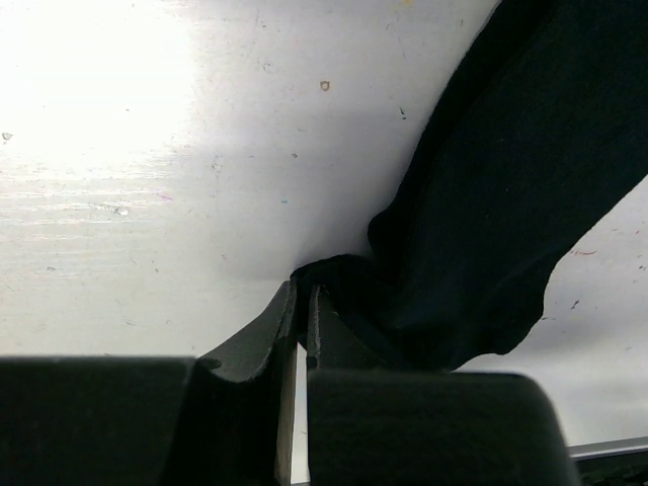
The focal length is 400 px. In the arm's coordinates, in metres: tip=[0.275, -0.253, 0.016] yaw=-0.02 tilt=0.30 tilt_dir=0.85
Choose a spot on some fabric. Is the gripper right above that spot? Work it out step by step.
Fabric: pixel (532, 147)
Spot straight below the gripper: (303, 278)
Offset right in the picture ≈ 0.077 m
Offset up in the picture ≈ 0.052 m
Picture right, in the arm's axes = (cos(yaw), sin(yaw)) = (cos(-0.02), sin(-0.02)) = (1.000, -0.020)
Picture up, in the arm's axes = (-sin(yaw), cos(yaw)) = (0.020, 1.000)
Move = offset right * picture right + offset up * picture up = 0.077 * (1.000, -0.020) + 0.052 * (0.020, 1.000) = (0.078, 0.050) m
Goal = tip + move = (0.275, -0.253) + (0.078, 0.050) = (0.353, -0.203) m
Distance to move = sqrt(0.078^2 + 0.050^2) = 0.093 m
Lined up (within 0.02 m)? 0.093 >= 0.02, so no
